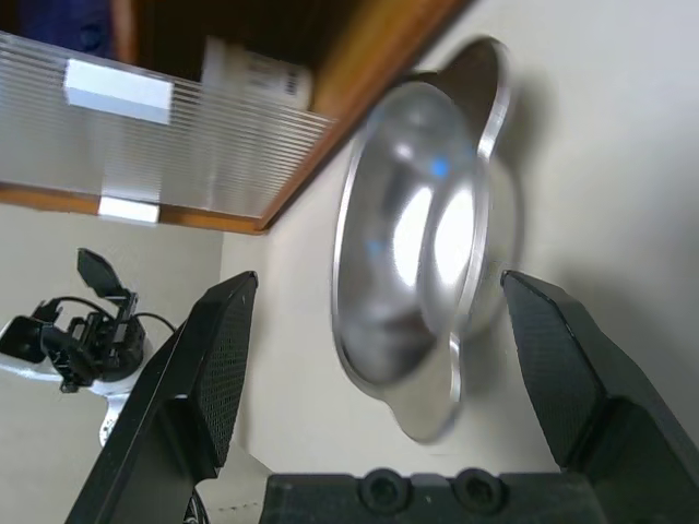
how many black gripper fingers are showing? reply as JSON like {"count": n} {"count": 2}
I'd like to know which is nearer the camera: the spot seen at column 258, row 72 or the spot at pixel column 134, row 393. Between the spot seen at column 258, row 72 and the spot at pixel column 134, row 393, the one that comes first in depth is the spot at pixel column 134, row 393.
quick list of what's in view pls shiny metal dish, gripper fingers, wood-framed ribbed panel, white container, black and white device with cables
Measure the spot seen at column 258, row 72 to the spot at pixel column 288, row 507, straight line. Answer in centimeters. Measured in 3D, the distance from the spot seen at column 258, row 72 to the spot at pixel column 288, row 507 is 41.2 cm.
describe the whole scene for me A shiny metal dish with flared end tabs sits on a pale surface between two black gripper fingers. At the upper left is a wood-framed unit with a clear ribbed panel and white labels, with a white container behind it. A black and white device with cables is in the background on the left.
